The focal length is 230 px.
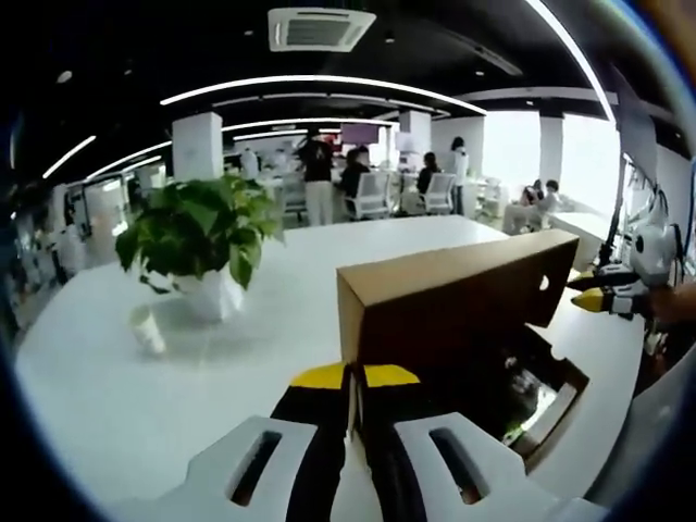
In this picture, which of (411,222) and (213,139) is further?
(213,139)

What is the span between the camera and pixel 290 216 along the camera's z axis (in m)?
3.134

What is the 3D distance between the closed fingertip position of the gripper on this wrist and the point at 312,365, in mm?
259

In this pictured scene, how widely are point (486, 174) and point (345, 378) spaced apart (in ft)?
19.835

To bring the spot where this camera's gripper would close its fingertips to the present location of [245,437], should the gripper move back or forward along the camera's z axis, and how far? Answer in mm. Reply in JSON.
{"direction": "back", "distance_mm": 77}

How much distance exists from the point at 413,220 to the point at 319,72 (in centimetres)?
403.7

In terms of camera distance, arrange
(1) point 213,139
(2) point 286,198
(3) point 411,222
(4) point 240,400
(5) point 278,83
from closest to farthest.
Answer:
(4) point 240,400 < (3) point 411,222 < (2) point 286,198 < (5) point 278,83 < (1) point 213,139

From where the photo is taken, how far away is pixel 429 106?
16.642 ft

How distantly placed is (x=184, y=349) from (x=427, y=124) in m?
7.230

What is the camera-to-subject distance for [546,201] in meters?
2.514

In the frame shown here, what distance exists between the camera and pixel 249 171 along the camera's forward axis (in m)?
4.769

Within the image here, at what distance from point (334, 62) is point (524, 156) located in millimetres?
4306

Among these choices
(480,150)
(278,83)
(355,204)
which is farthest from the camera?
(480,150)

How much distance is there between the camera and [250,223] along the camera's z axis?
1.402 feet

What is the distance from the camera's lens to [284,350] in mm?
370

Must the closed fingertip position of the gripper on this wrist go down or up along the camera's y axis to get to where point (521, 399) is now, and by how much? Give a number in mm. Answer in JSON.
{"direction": "down", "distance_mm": 122}

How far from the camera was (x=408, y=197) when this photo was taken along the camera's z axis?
339.7 centimetres

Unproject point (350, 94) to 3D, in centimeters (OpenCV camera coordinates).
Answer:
(-12.2, -393.4, 447.9)

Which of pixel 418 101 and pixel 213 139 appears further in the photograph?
pixel 418 101

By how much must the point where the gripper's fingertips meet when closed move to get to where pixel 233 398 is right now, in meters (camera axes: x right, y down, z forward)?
(-0.183, 0.161, 0.141)

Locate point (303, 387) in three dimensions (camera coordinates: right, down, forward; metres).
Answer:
(-0.021, 0.052, 0.081)

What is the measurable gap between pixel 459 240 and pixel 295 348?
2.477 ft

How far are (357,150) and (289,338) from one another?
2.789 metres

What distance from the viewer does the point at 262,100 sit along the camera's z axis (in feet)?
13.705

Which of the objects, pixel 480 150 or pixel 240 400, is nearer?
pixel 240 400

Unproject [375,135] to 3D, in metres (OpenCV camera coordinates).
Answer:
(0.303, -1.886, 3.155)

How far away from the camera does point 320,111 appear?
18.478 ft
